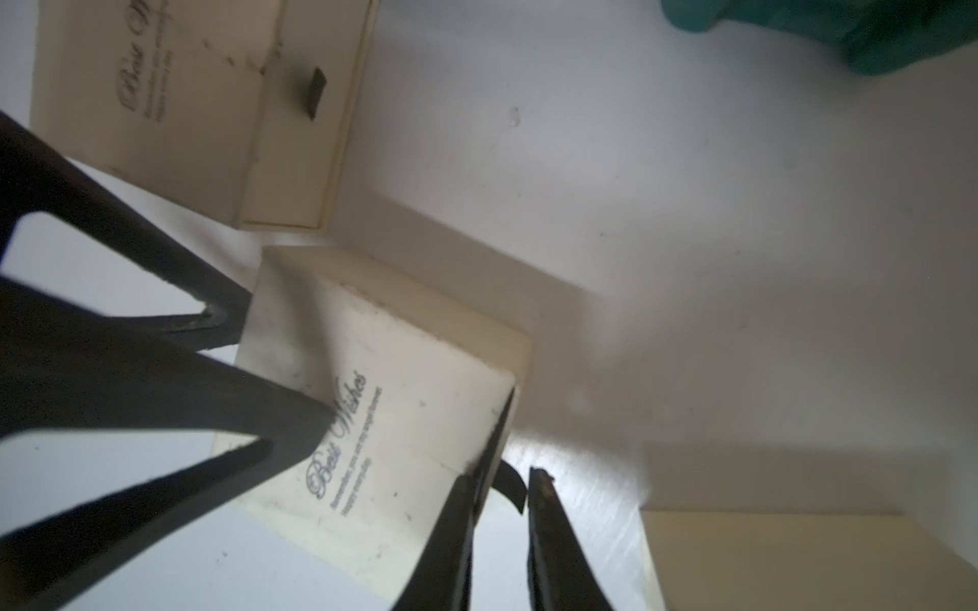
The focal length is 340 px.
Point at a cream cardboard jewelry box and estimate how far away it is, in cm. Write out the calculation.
Pixel: (354, 336)
Opposite edges: (237, 358), (465, 471)
Apparent size = √((465 − 237)² + (471 − 358)²) = 254 px
Physical size ≈ 7.2 cm
Depth = focal length × physical size ÷ apparent size = 340 × 7.2 ÷ 254 = 9.6 cm
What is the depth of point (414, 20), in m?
0.109
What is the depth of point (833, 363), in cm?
10.3
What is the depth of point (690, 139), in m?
0.100
